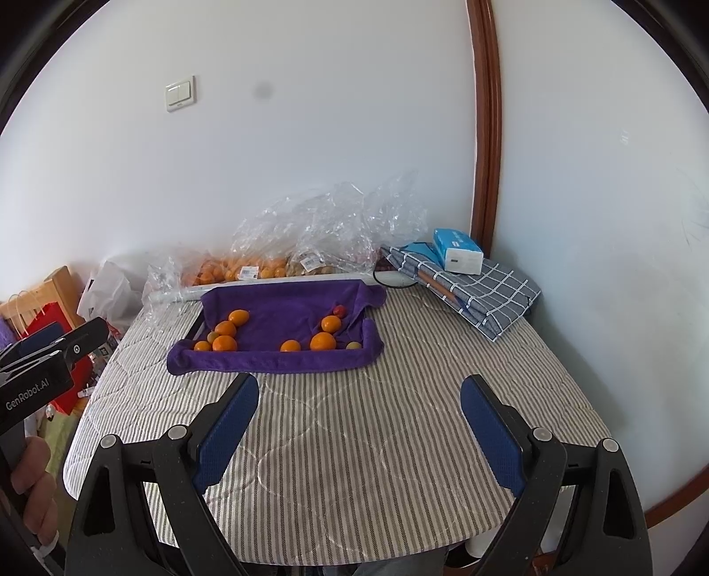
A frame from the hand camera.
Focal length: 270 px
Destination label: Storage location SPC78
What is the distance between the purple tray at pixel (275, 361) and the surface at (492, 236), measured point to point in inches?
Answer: About 26.8 inches.
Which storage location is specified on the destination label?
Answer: The specified storage location is SPC78.
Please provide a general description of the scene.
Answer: A striped, quilted surface stands against pale walls in the corner of a room, with a cloth-lined container holding several pieces of fruit. Behind it are clear plastic bags with more fruit, and a checked cloth with a blue and white package on top lies to the right. Dark gripper parts are visible in the foreground.
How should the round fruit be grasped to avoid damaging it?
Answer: Gently, with light, even pressure
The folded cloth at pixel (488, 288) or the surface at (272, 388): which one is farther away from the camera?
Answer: The folded cloth at pixel (488, 288).
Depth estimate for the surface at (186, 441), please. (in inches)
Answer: About 2.6 inches.
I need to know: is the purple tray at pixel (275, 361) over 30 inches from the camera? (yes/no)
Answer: No.
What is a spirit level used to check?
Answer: Whether a surface is level or plumb
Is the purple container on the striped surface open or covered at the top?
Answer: Open at the top
